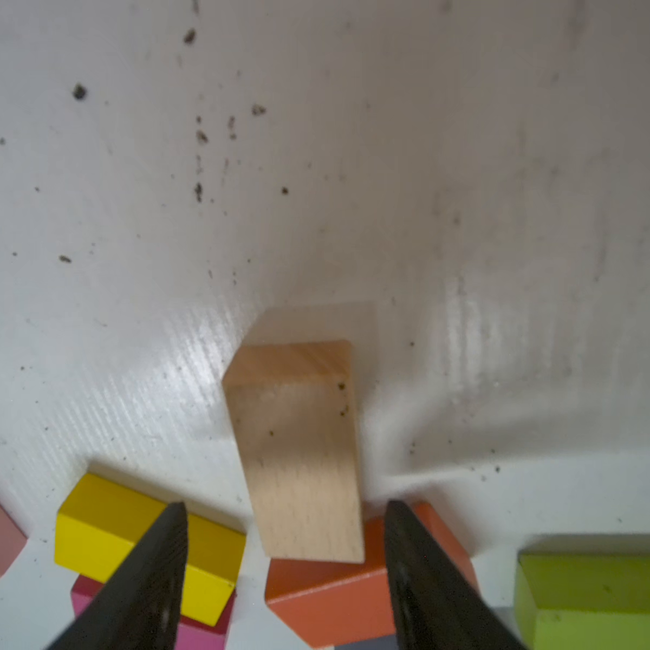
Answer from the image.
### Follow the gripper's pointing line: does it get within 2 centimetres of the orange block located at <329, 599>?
No.

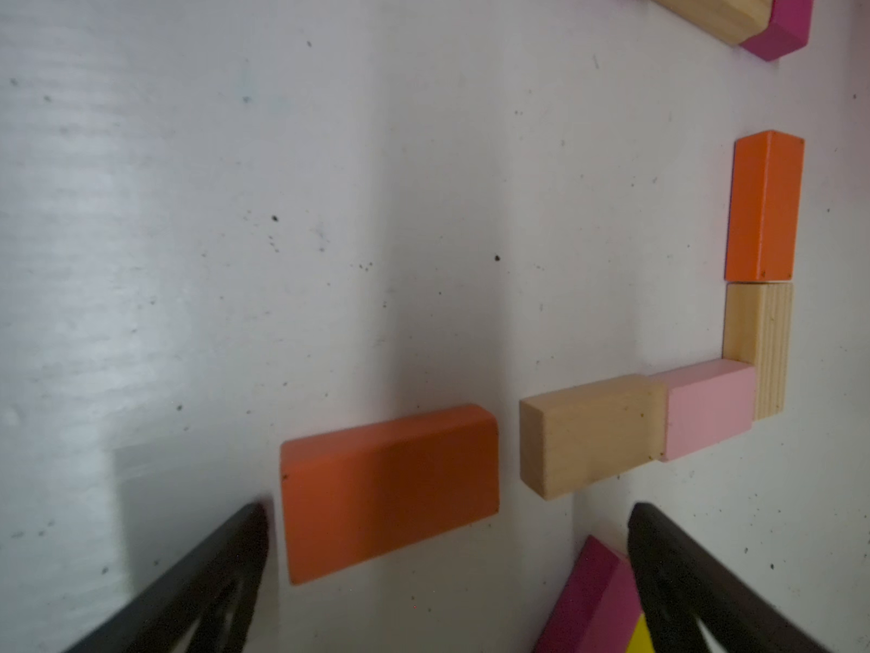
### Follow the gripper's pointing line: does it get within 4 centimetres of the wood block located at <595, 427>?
No.

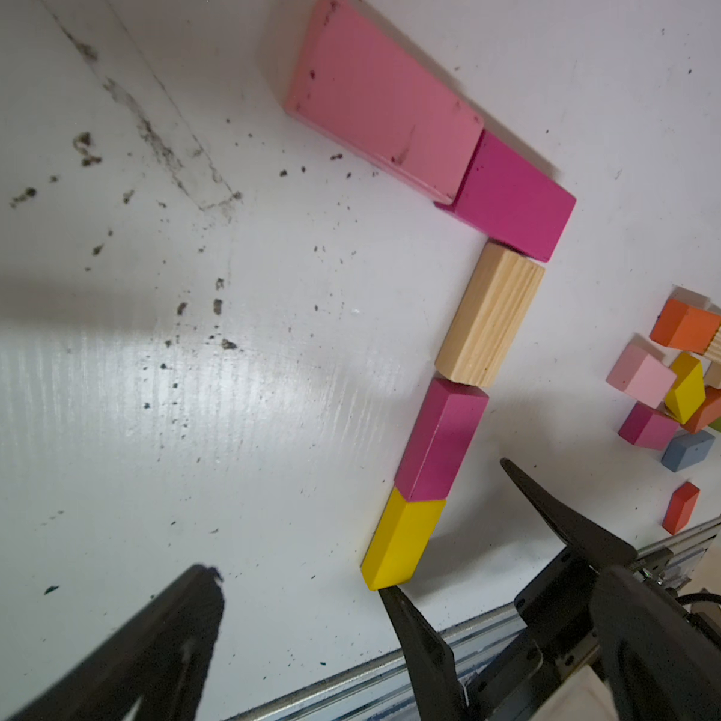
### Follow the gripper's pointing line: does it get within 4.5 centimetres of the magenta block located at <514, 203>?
No.

